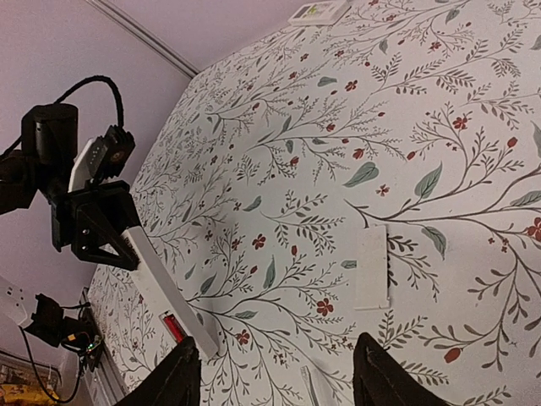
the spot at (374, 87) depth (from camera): 28 cm.
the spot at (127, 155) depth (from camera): 26 cm.
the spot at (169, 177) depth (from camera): 54 cm.
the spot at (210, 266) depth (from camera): 32 cm.
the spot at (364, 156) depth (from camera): 25 cm.
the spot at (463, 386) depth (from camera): 12 cm.
